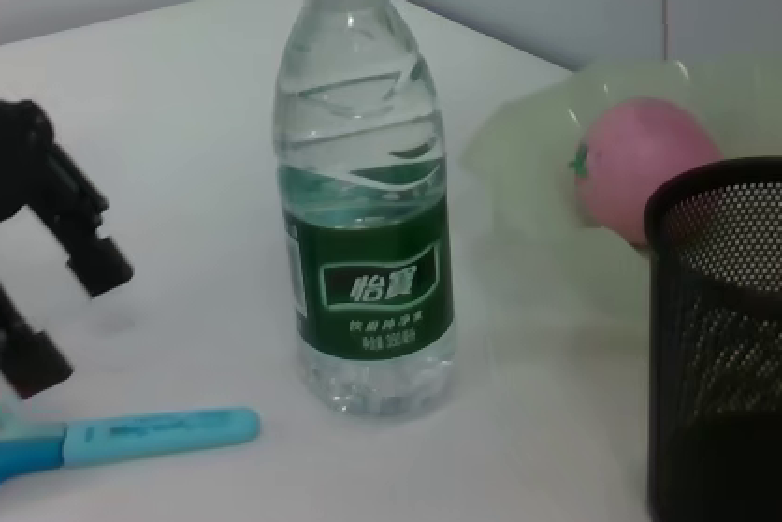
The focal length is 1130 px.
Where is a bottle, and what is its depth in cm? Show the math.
Location: (358, 128)
Edges: (280, 172), (444, 159)
Apparent size = √((444 - 280)² + (172 - 159)²) = 165 px
Physical size ≈ 5.6 cm
Distance = focal length × physical size / apparent size = 1130 × 5.6 / 165 = 38.4 cm
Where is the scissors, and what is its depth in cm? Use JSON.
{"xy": [17, 446], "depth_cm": 40.3}
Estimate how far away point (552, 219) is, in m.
0.50
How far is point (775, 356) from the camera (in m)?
0.29
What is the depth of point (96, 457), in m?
0.40
